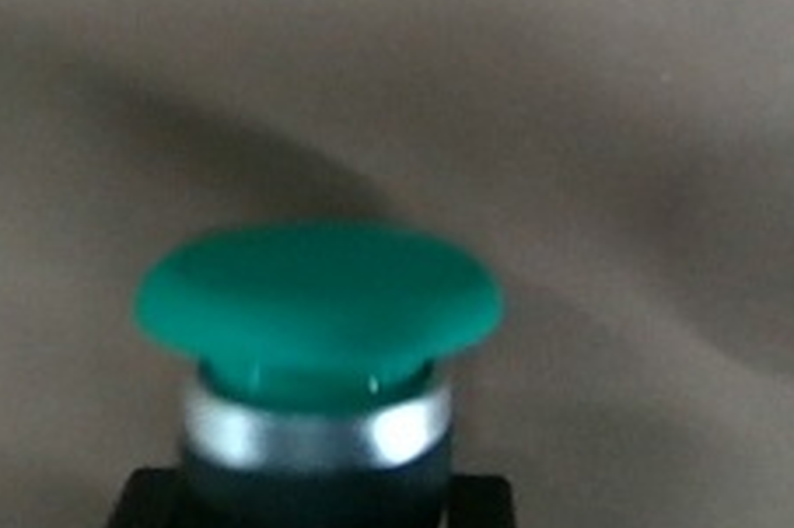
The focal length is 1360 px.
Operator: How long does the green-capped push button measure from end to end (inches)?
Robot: My estimate is 1.4 inches.
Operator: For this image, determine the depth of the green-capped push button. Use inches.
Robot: Depth: 5.3 inches.
